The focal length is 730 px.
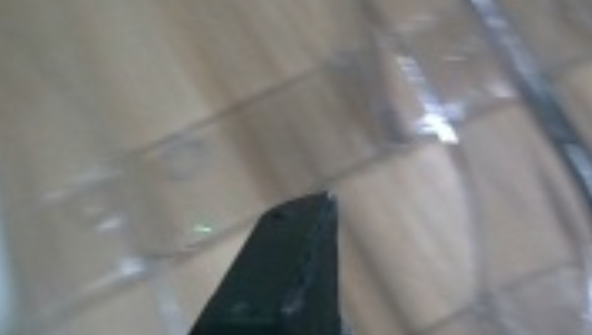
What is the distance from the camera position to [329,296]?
0.089 meters

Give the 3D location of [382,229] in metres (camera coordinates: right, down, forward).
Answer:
(0.026, 0.018, 0.213)

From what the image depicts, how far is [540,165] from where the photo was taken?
0.209 metres

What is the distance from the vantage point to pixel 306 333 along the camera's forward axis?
0.078 m

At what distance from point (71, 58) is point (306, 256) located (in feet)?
0.702

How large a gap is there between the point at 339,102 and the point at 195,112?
1.91 inches

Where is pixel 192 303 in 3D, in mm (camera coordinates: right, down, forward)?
(-29, 39, 217)

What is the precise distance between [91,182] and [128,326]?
53 mm

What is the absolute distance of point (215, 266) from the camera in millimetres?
221

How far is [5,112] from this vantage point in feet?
0.896

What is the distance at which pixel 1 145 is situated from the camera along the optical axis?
0.872 feet

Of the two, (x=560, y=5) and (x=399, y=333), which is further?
(x=560, y=5)

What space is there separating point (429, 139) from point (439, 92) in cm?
1.8

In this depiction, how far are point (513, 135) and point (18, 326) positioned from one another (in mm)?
158

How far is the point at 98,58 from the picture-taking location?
275 millimetres

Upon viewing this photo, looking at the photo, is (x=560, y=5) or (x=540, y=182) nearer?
(x=540, y=182)

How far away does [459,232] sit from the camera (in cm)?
20.5

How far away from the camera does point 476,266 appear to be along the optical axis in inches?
7.84

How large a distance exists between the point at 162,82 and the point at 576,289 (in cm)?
15.4

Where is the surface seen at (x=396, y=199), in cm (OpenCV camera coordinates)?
(3.1, 1.0, 21.6)
